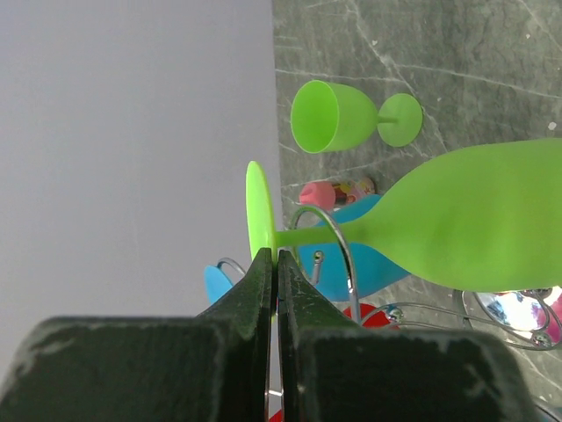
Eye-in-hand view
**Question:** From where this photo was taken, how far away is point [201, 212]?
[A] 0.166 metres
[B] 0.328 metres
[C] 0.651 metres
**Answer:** C

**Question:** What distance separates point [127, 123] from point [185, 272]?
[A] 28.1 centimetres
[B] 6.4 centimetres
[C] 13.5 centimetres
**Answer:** A

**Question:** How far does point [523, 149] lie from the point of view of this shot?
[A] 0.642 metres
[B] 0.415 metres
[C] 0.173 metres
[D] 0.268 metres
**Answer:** C

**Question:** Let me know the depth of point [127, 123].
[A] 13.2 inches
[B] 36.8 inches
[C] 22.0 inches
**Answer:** C

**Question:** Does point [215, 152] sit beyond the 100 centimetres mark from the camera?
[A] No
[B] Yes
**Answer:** A

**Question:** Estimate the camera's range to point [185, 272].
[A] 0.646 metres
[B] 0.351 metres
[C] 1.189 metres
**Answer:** A

